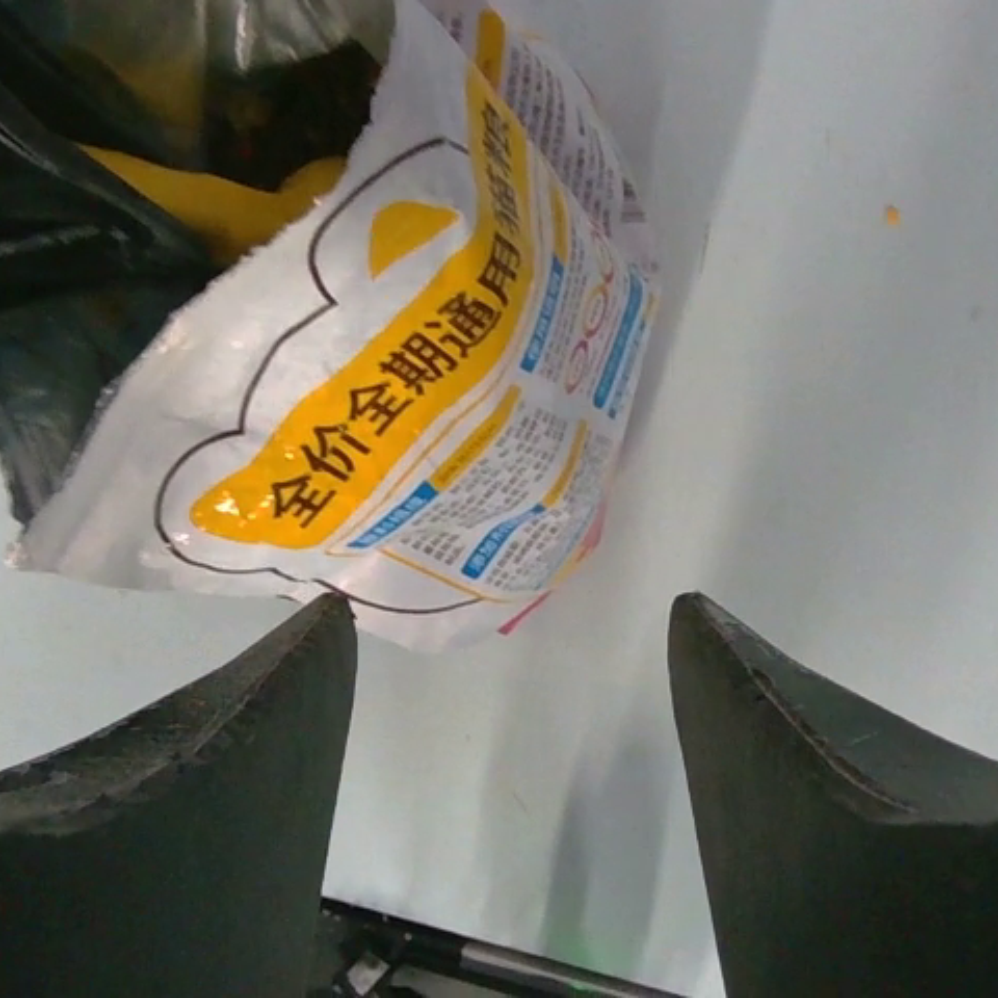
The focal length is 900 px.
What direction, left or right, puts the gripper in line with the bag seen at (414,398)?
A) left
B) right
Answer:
A) left
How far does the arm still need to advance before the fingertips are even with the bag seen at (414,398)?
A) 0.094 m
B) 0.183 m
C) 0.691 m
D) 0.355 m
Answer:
A) 0.094 m
